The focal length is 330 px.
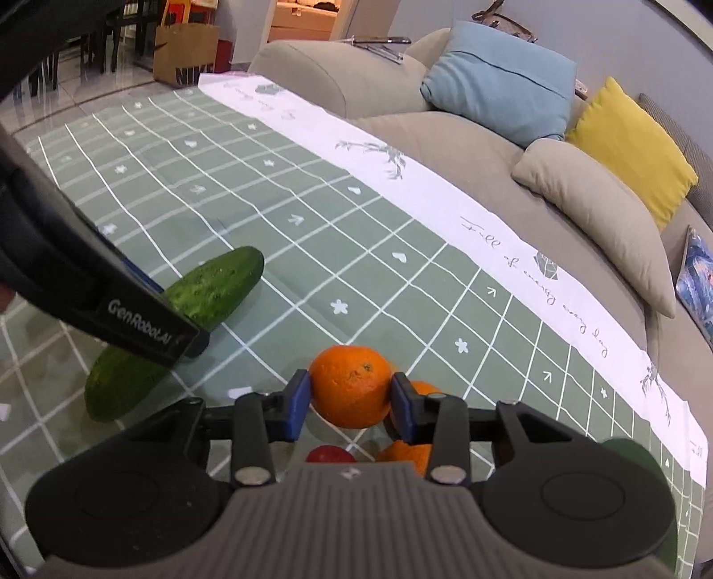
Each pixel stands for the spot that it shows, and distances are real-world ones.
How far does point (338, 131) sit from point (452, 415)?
493mm

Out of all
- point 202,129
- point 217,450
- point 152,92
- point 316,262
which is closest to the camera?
point 217,450

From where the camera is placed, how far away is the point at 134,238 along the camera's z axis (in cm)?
23.4

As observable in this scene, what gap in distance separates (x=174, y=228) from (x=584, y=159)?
81.8 centimetres

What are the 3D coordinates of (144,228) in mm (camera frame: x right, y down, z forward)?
(-180, -62, 244)

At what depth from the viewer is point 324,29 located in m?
2.648

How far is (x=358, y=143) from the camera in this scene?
0.465 m

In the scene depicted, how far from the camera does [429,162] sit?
1.659ft

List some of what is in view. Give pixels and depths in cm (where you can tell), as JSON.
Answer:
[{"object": "red fruit", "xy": [329, 454], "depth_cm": 16.8}, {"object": "cardboard box", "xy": [185, 51], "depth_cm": 121.2}, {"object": "cucumber", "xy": [192, 312]}, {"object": "dark green plate", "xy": [641, 459]}, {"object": "beige sofa", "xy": [446, 134], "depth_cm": 62.0}]

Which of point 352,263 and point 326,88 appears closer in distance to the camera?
point 352,263

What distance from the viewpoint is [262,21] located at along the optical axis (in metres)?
1.510

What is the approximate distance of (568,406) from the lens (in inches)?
10.44

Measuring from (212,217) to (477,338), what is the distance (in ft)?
0.856

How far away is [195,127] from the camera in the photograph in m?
0.375

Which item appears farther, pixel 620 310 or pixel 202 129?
pixel 620 310

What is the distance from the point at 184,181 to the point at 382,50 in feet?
2.469

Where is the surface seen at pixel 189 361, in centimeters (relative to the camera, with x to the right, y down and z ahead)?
(-10.5, 3.9, 19.5)

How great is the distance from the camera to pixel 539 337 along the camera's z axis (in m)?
0.313
